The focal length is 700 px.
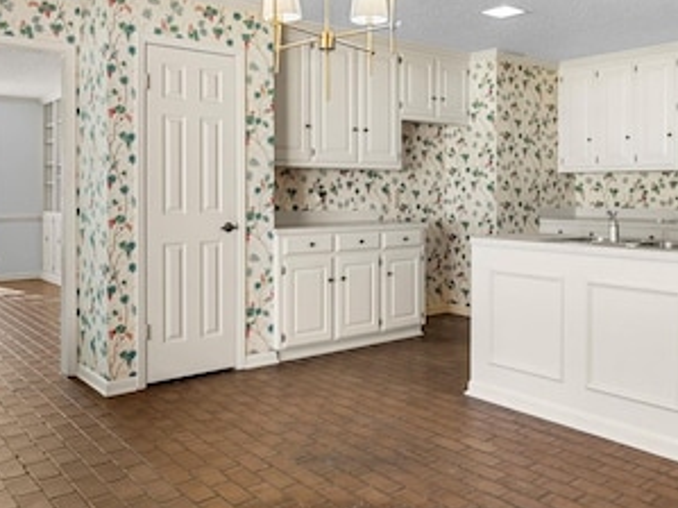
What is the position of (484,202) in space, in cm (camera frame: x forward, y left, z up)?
(639, -135, 48)

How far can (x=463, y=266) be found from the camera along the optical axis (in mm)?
6766

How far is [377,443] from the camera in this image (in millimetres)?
3426

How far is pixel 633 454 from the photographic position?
10.6ft

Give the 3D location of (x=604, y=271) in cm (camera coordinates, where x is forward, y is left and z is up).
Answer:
(338, -131, -8)

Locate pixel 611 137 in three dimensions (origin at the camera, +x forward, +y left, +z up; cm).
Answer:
(636, -255, 110)

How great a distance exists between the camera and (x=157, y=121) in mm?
4370

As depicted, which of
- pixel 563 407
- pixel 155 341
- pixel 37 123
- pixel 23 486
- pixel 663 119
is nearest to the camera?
pixel 23 486

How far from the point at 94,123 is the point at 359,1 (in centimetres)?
226

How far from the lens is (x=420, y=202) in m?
6.73

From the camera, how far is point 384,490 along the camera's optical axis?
290cm

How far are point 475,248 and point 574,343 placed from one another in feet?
2.64

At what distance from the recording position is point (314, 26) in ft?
17.0

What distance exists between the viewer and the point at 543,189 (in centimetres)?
671

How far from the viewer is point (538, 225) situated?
6.70m

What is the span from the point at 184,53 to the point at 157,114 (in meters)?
0.45

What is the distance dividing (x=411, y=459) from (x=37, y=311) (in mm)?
5120

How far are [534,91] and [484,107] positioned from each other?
61cm

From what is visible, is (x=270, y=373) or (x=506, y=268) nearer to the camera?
(x=506, y=268)

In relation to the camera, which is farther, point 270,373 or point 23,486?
point 270,373

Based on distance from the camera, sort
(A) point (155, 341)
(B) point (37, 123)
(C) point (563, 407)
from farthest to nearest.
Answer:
(B) point (37, 123), (A) point (155, 341), (C) point (563, 407)

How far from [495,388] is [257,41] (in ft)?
9.10

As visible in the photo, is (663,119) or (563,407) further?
(663,119)
